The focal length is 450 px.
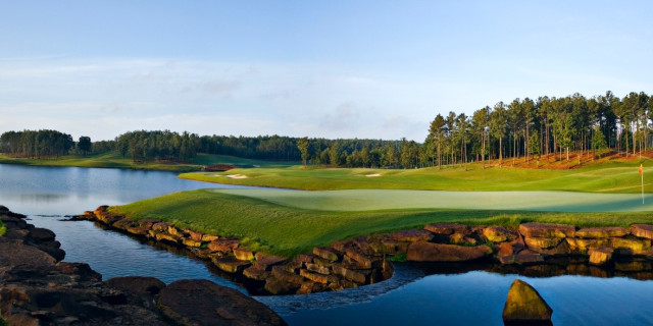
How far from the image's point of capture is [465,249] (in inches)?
790

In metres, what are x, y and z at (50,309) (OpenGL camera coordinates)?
(-6.04, -3.20, -9.92)

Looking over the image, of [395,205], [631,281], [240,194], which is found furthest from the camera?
[240,194]

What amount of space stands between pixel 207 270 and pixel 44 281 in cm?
1117

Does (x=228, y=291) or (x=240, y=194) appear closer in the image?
(x=228, y=291)

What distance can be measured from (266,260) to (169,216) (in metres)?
17.8

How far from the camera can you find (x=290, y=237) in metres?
24.6

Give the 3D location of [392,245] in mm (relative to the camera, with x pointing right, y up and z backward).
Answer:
(3027, -3778, -20859)

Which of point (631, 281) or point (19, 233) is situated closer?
point (631, 281)

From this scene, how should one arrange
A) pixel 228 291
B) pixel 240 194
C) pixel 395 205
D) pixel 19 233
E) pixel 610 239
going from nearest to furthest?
pixel 228 291
pixel 610 239
pixel 19 233
pixel 395 205
pixel 240 194

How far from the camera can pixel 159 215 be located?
37.3 metres

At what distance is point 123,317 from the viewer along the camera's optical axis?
33.6 ft

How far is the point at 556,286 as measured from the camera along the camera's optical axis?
53.0ft

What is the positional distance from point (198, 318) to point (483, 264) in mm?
12691

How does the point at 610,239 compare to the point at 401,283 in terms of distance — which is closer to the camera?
the point at 401,283

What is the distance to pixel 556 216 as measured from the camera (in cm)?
2362

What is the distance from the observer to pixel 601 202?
3309 cm

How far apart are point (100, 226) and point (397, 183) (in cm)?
4510

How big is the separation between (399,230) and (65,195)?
56815mm

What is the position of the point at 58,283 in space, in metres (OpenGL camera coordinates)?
(-7.06, -3.19, -11.95)

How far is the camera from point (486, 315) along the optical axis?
44.5 ft

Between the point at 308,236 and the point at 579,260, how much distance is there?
12.7 metres

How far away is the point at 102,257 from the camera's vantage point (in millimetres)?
25875
